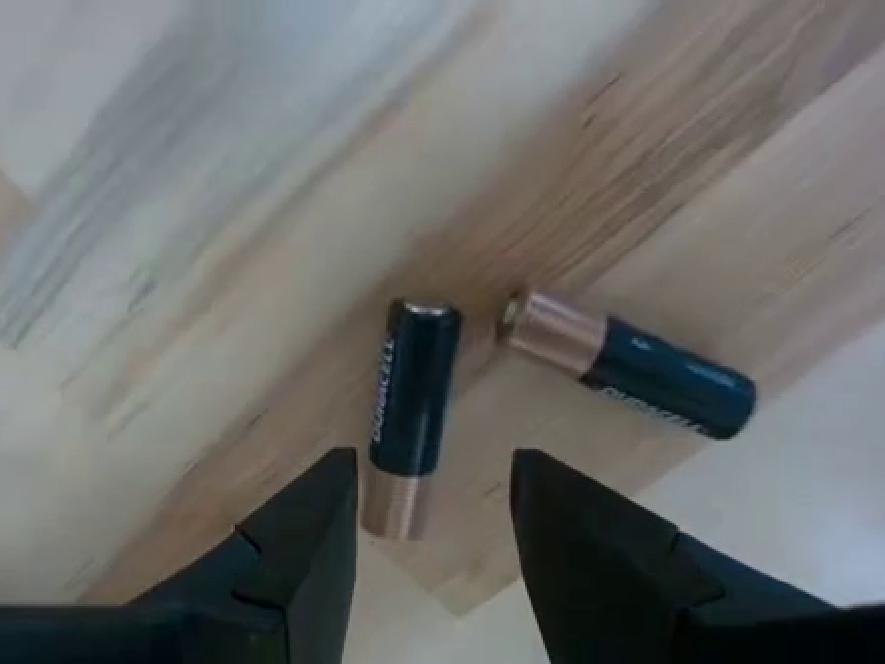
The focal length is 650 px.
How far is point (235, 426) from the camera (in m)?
0.140
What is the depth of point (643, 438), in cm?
13.5
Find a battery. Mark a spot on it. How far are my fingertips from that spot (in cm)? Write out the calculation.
Where the fingertips would meet: pixel (439, 477), depth ≈ 11.0 cm
Battery: pixel (424, 325), depth ≈ 11.8 cm
Forward = object depth − fingertip depth = 11.8 − 11.0 = 0.8 cm
Right of the fingertips ≈ -0.2 cm
Down from the fingertips ≈ -2.6 cm
Total distance = √(forward² + right² + down²) = √(0.8² + (-0.2)² + (-2.6)²) = 2.7 cm
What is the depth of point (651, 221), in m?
0.118
